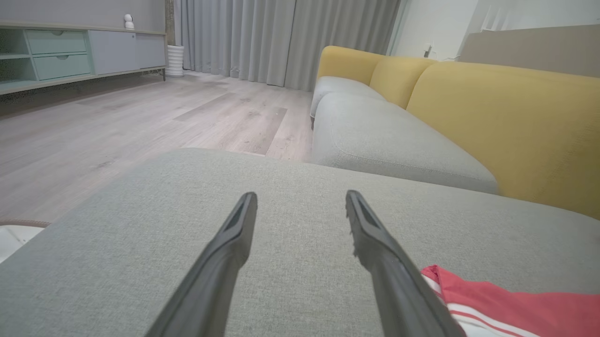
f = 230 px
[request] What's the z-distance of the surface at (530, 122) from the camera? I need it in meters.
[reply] It's 0.674 meters away.
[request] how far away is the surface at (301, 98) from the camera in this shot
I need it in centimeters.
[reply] About 299.1 centimeters.
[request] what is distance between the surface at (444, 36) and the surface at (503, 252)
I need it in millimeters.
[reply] About 2162 millimeters.
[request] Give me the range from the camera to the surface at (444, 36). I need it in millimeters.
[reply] It's about 1807 millimeters away.
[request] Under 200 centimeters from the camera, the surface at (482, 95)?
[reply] Yes
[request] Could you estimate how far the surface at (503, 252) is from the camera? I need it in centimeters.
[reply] Around 30.2 centimeters.
